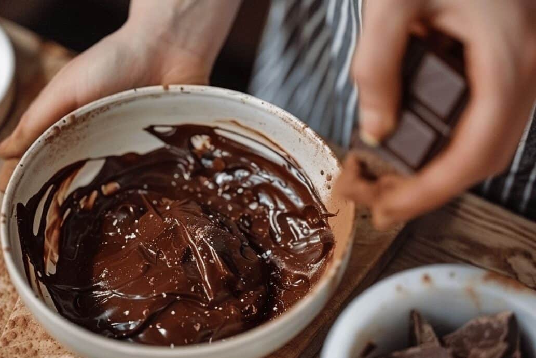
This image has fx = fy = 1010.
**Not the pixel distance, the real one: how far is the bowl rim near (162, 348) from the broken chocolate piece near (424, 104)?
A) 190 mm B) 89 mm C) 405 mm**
A

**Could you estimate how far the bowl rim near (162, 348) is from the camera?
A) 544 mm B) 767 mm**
A

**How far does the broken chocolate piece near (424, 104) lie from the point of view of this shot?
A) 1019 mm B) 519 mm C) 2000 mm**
B

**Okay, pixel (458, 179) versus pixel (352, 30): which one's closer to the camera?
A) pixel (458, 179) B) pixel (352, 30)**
A

